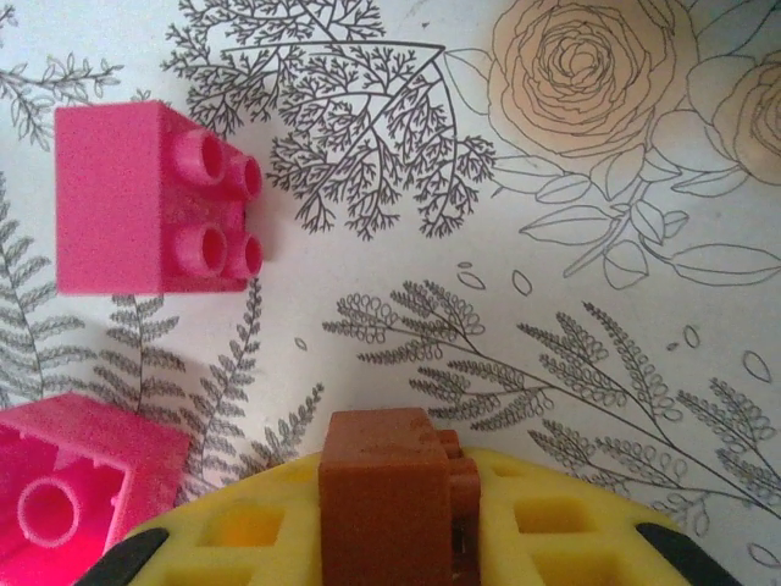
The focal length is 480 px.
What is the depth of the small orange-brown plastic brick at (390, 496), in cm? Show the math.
Actual size: about 2.4 cm
Edges: (320, 496), (478, 496)
Size in pixels = 478 - 320 = 158 px
Distance from the camera = focal length * actual size / size in pixels = 480 * 2.4 / 158 = 7.3 cm
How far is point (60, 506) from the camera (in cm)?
9.1
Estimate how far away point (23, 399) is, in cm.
11.6
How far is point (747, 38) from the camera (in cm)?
9.2
